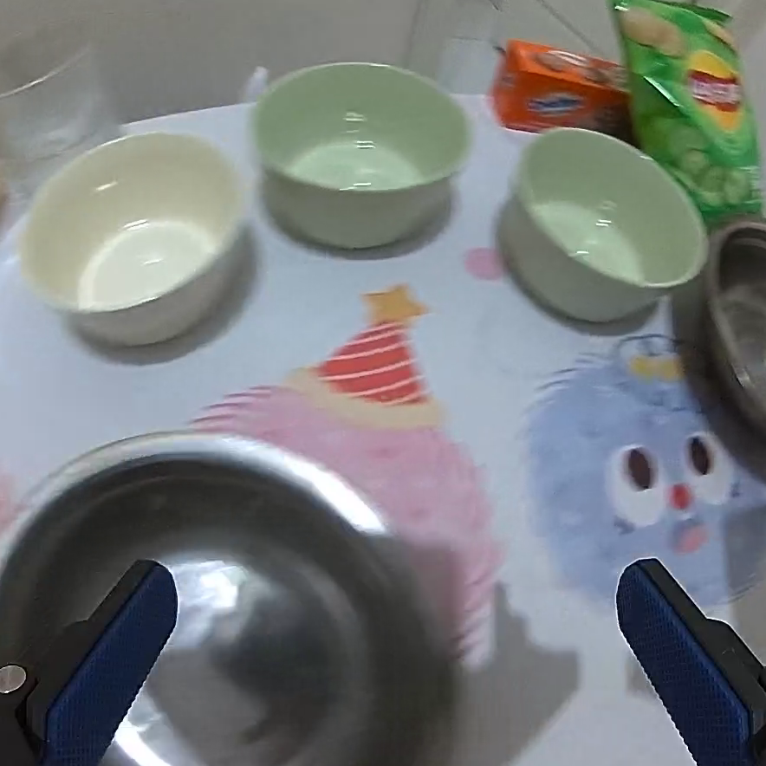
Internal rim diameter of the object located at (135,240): 0.11 meters
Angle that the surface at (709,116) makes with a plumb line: 61°
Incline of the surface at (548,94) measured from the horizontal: 89°
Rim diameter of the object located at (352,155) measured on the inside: 0.11 meters
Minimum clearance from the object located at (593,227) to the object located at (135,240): 0.13 meters
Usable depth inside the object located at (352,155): 0.06 meters
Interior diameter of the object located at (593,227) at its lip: 0.11 meters
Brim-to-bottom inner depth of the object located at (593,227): 0.06 meters
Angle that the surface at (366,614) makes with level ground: 67°
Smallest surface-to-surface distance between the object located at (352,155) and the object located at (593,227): 0.03 meters
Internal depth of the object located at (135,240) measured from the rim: 0.06 meters
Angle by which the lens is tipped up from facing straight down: 25°
